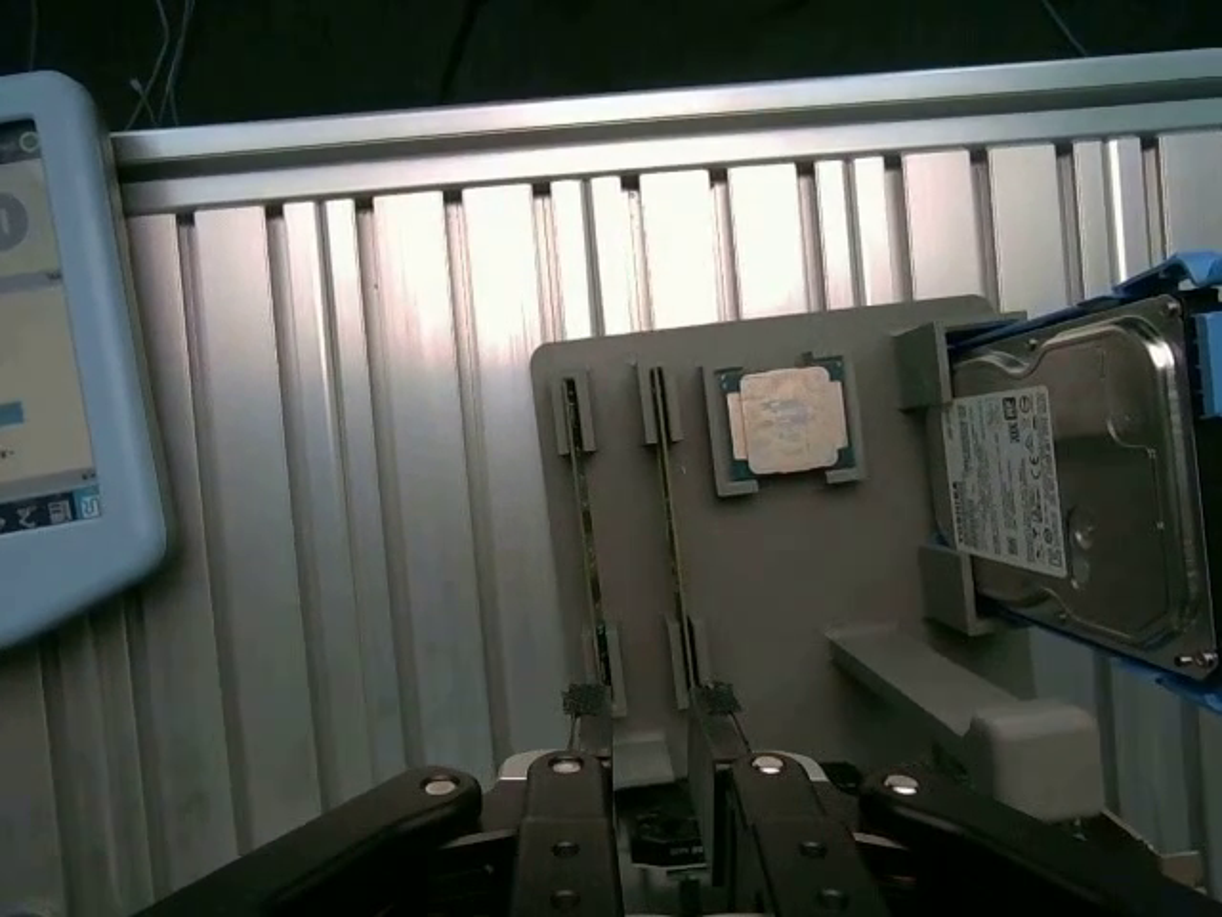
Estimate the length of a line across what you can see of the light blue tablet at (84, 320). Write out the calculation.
Physical size ≈ 21.1 cm
Opposite edges: (84, 92), (84, 610)
Size in the image = 610 − 92 = 518 px
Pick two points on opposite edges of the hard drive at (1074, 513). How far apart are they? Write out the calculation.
Physical size ≈ 10.0 cm
Opposite edges: (1074, 318), (1074, 635)
Size in the image = 635 − 318 = 317 px
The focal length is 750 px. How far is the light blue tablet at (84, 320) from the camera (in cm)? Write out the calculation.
Distance = focal length × physical size / size in the image = 750 × 21.1 / 518 = 30.6 cm
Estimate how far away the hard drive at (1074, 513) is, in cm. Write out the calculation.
Distance = focal length × physical size / size in the image = 750 × 10.0 / 317 = 23.7 cm
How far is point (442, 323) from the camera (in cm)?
33.5
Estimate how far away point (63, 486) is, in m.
0.298
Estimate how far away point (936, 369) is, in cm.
29.9
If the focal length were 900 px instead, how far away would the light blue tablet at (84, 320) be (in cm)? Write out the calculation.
Distance = focal length × physical size / size in the image = 900 × 21.1 / 518 = 36.7 cm
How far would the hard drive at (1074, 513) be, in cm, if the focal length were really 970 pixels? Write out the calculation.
Distance = focal length × physical size / size in the image = 970 × 10.0 / 317 = 30.6 cm
